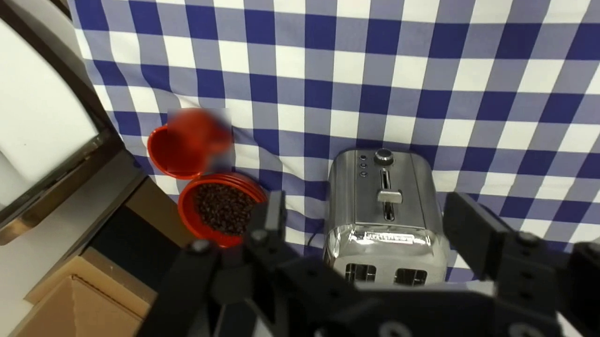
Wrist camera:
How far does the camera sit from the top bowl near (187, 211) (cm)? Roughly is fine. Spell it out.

Fifty-nine centimetres

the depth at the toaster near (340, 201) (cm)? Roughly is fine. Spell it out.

Forty-four centimetres

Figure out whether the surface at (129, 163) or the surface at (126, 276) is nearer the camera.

The surface at (126, 276)

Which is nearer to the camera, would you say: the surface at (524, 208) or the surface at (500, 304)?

The surface at (500, 304)

